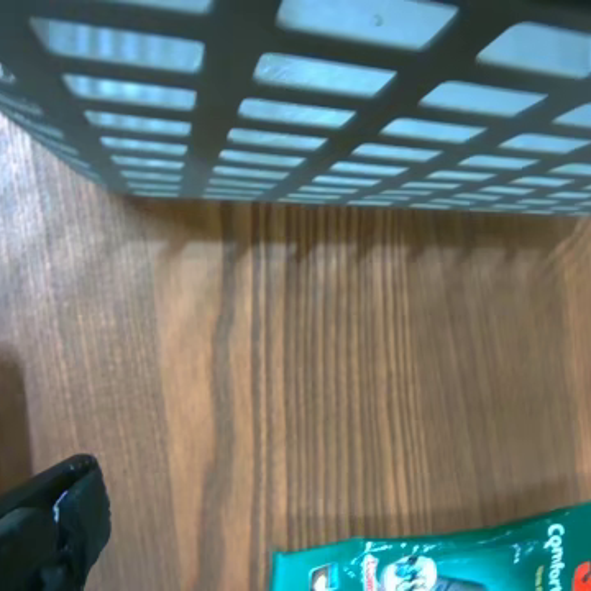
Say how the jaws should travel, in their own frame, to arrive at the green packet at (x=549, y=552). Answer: Right by 12.0 cm, down by 22.9 cm and forward by 16.6 cm.
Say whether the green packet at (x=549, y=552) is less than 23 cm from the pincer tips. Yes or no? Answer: No.
